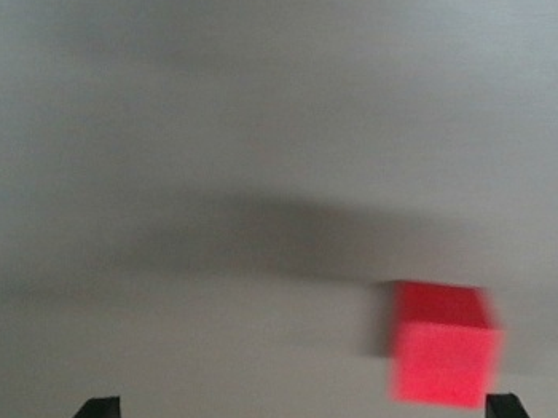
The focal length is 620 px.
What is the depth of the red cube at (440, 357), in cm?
23.2
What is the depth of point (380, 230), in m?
0.244
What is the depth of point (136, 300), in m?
0.257
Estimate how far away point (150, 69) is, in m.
0.228
